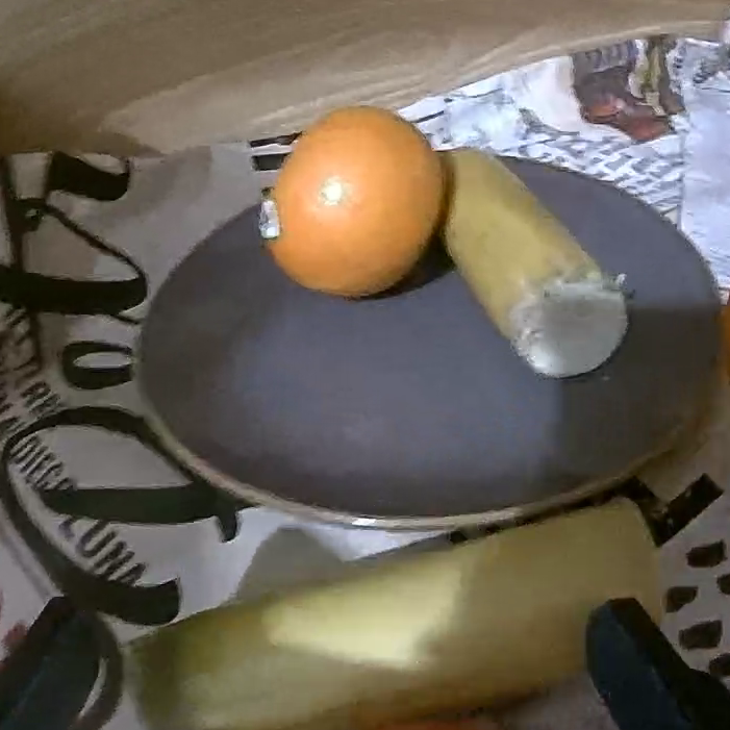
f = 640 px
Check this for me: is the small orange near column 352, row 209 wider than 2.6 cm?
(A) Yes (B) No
(A) Yes
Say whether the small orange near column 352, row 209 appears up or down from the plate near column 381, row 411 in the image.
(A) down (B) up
(B) up
